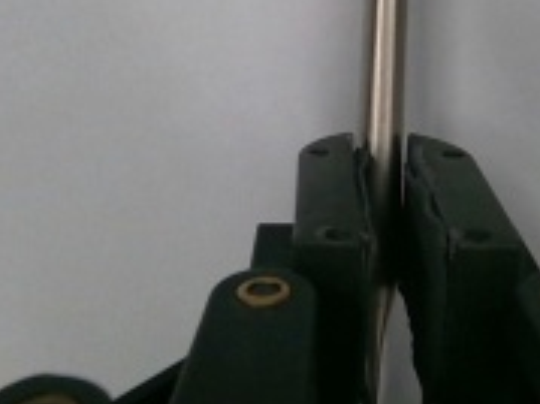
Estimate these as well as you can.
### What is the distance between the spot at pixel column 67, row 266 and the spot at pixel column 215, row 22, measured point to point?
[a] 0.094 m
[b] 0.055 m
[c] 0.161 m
[b]

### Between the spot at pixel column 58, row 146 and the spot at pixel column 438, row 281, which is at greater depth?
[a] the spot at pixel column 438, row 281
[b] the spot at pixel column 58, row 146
[b]

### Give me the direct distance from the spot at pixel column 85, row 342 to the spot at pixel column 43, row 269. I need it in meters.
0.016 m

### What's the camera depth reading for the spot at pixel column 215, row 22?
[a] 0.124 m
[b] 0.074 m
[a]

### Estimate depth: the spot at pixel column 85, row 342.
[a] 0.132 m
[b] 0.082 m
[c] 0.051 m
[a]

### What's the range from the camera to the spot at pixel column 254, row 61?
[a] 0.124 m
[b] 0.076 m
[a]

